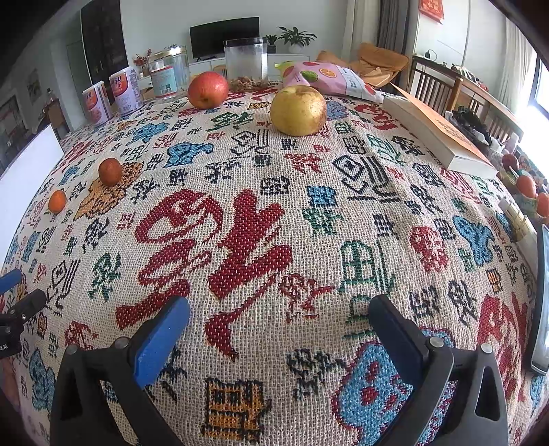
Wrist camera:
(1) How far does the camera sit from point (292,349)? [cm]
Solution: 9.6 cm
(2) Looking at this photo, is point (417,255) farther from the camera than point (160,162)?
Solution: Nope
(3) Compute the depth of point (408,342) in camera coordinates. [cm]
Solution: 6.3 cm
